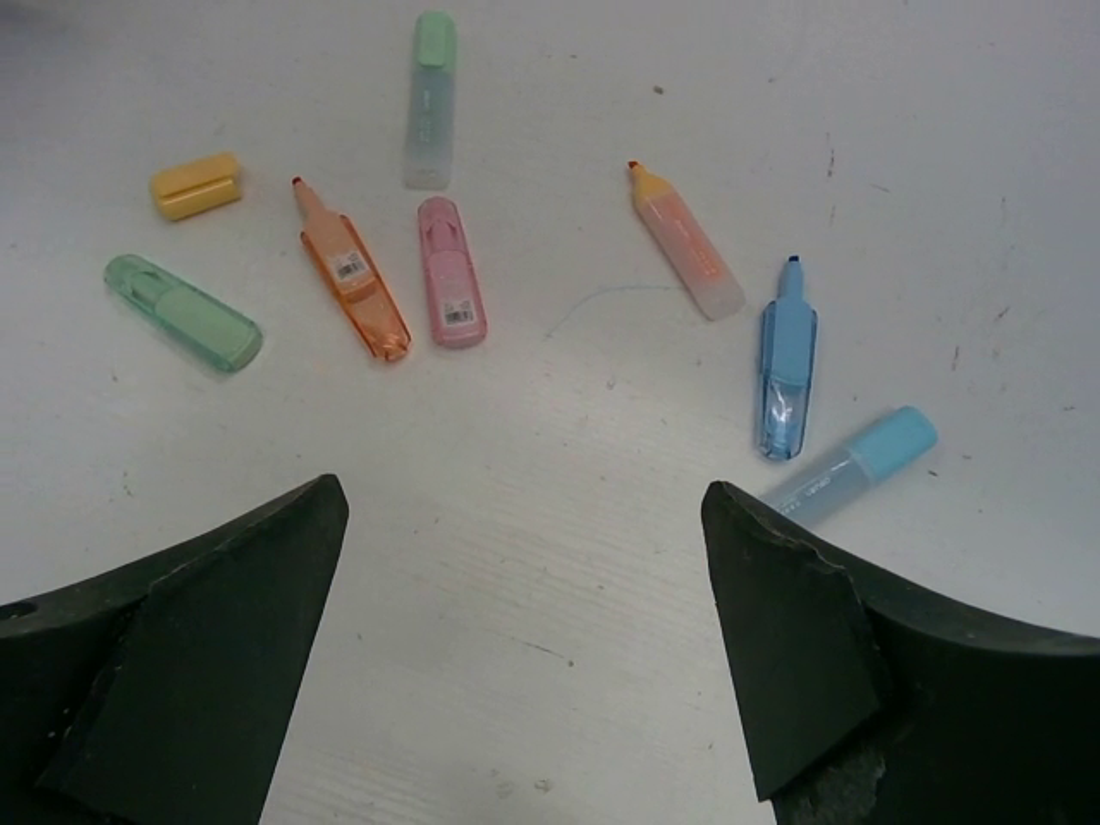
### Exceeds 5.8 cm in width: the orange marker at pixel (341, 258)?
no

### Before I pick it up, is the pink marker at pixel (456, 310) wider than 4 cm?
no

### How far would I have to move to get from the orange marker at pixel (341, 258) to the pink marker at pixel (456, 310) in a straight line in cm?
about 6.3 cm

